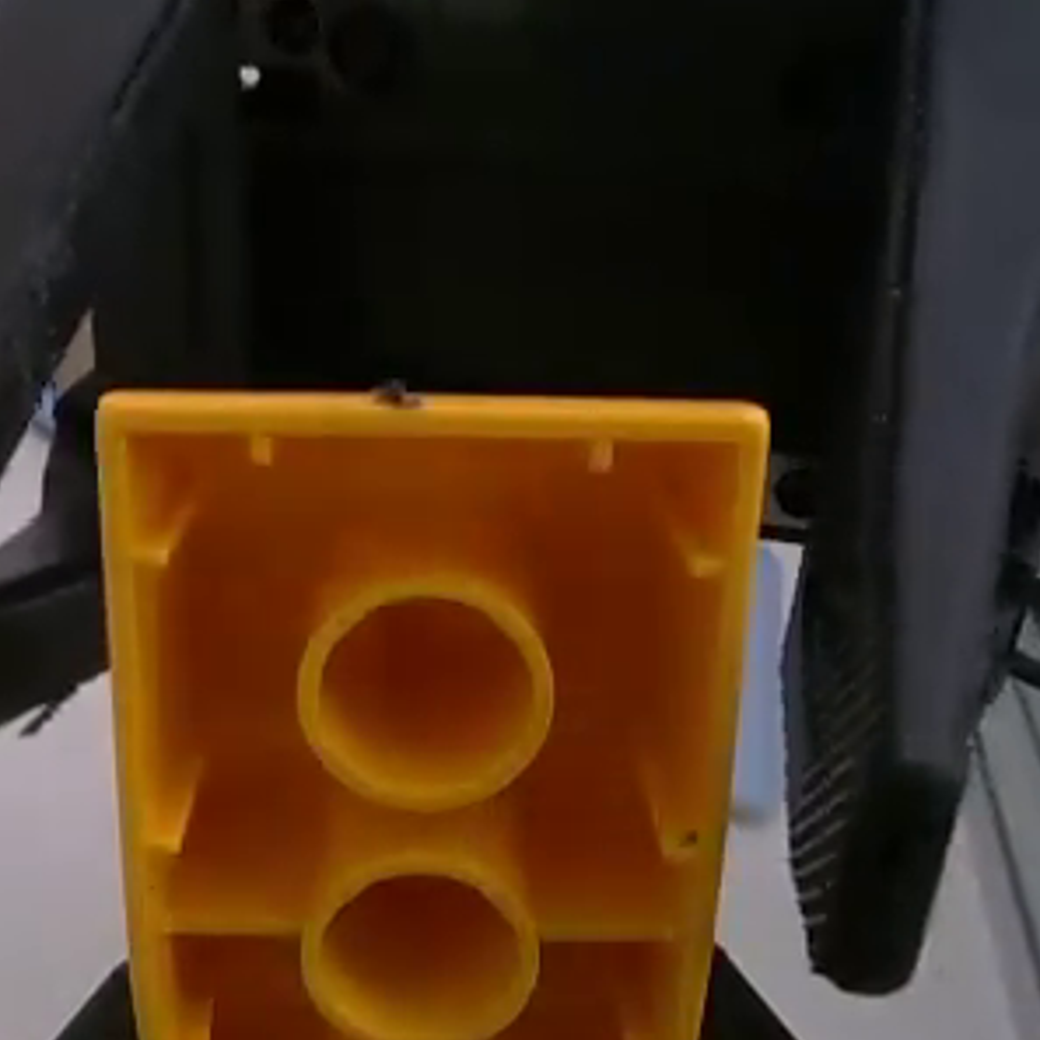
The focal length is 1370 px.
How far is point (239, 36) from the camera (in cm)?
12.7
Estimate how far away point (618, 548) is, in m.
0.07
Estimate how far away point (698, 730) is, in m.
0.07
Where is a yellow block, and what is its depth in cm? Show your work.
Position in the image: (428, 541)
Endpoints: (124, 877), (719, 877)
Size in the image = 719 − 124 = 595 px
Actual size ≈ 3.3 cm
Depth = focal length × actual size ÷ size in the image = 1370 × 3.3 ÷ 595 = 7.6 cm
